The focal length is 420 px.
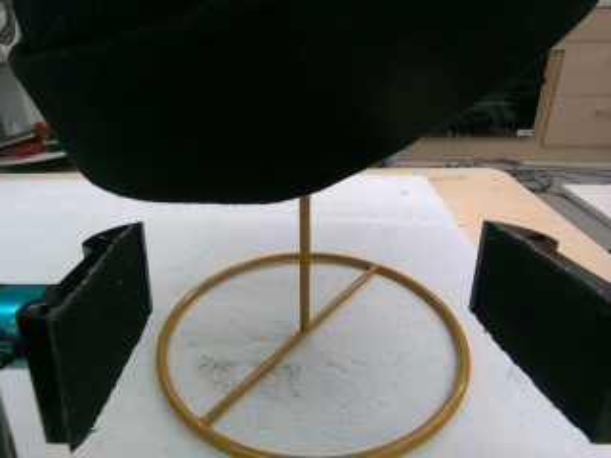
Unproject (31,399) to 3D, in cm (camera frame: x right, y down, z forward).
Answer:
(-12.6, 7.9, 17.9)

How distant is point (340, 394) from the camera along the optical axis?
0.613 feet

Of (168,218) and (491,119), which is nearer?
(168,218)

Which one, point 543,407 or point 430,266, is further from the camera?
point 430,266

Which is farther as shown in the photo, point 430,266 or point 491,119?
point 491,119

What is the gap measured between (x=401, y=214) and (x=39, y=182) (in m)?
0.409

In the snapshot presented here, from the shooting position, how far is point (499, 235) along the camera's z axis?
97 millimetres

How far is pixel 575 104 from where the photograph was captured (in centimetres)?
244.0

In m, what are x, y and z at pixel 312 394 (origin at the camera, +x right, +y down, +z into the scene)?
(0.003, 0.074, 0.186)

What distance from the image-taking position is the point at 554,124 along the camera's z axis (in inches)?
98.26

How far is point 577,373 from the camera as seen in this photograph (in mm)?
76

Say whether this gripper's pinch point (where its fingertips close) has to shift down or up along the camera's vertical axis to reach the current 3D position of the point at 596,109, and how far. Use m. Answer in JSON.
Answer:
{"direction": "up", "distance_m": 0.669}

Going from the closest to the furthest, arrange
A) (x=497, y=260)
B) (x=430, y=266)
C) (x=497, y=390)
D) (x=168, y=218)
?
(x=497, y=260)
(x=497, y=390)
(x=430, y=266)
(x=168, y=218)

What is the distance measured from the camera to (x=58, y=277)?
27.4 cm

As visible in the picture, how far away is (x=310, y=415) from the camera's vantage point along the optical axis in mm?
176

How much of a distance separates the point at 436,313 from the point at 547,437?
0.264 feet

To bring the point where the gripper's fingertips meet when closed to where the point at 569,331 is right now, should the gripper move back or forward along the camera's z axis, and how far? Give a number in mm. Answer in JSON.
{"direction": "back", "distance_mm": 35}

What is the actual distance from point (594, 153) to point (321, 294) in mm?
2851

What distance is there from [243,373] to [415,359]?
8.4 cm

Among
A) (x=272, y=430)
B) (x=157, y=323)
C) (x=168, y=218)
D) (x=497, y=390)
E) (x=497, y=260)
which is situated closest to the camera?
(x=497, y=260)

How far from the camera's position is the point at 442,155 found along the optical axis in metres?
2.626

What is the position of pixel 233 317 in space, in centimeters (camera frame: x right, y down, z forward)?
(-4.1, 5.1, 23.6)

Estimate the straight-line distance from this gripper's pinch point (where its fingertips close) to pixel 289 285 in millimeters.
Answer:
157

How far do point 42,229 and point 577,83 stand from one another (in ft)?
9.159

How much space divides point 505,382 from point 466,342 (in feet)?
0.079

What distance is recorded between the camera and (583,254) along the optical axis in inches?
13.21

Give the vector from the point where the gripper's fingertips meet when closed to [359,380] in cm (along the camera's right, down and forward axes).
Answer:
(2.6, 6.4, 8.1)
